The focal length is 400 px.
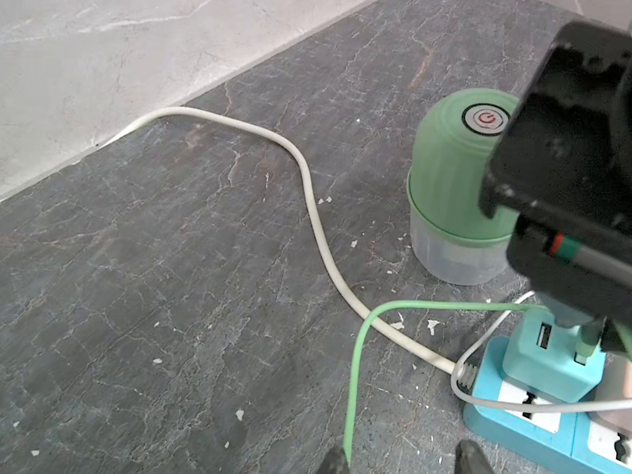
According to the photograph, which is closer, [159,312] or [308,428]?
[308,428]

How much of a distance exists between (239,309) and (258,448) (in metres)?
0.091

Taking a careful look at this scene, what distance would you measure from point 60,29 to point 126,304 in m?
0.248

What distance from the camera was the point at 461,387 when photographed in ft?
0.771

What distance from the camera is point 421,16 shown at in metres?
0.533

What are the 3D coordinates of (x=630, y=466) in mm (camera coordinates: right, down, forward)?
(157, 108, 168)

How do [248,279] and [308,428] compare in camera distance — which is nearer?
[308,428]

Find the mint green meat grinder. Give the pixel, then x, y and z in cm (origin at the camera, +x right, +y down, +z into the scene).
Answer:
(448, 172), at (7.5, -3.4, 21.2)

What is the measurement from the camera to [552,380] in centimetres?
17.6

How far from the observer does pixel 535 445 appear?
18.8cm

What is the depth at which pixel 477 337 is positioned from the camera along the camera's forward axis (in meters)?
0.255

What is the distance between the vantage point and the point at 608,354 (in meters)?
0.173

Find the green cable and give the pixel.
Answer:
[354, 373]

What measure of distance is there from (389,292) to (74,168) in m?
0.317

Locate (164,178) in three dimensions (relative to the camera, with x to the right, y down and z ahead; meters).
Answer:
(-0.129, -0.049, 0.398)

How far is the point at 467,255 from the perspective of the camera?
24.4cm

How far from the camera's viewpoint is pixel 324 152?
389 millimetres

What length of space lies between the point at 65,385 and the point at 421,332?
22.9 centimetres
